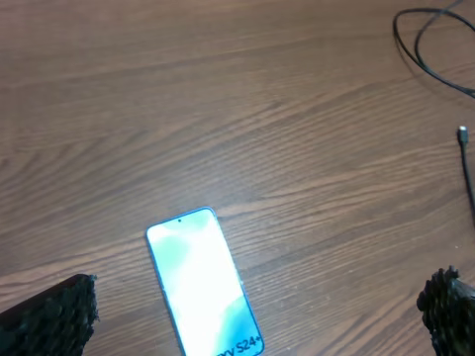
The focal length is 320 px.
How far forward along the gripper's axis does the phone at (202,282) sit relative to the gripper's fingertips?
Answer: 177 millimeters
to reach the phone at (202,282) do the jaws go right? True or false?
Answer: false
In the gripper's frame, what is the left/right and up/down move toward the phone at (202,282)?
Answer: left by 49 millimeters / down by 167 millimeters
